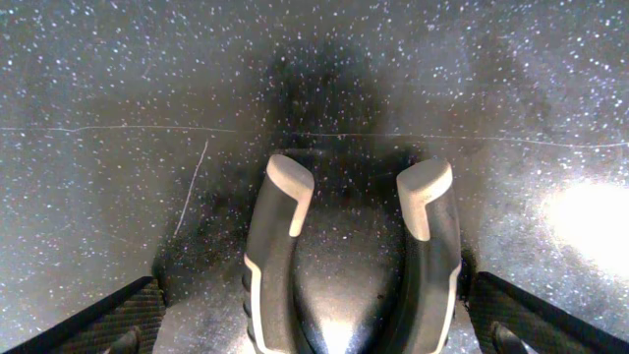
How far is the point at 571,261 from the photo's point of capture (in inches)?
3.80

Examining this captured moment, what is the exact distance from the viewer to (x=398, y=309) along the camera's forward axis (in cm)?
9.3

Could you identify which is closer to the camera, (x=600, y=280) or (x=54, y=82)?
(x=54, y=82)

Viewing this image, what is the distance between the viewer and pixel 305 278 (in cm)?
9.6

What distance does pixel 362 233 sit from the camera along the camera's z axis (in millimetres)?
93

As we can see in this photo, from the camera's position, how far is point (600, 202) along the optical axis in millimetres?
91

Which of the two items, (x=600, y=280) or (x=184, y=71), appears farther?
(x=600, y=280)

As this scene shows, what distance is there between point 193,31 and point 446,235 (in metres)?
0.08

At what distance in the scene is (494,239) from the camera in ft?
0.31

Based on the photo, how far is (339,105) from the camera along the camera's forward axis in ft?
0.27

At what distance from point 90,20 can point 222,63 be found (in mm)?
32

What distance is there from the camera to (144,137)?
8.3 centimetres

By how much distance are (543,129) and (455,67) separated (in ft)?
0.10

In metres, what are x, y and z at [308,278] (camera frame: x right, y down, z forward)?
(0.000, 0.031, 0.096)

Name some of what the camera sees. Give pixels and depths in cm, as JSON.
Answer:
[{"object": "pliers", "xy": [280, 245], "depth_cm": 7.6}]

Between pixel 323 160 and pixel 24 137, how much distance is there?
3.08 inches

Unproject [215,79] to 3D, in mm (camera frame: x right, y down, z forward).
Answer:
(-23, -25, 79)
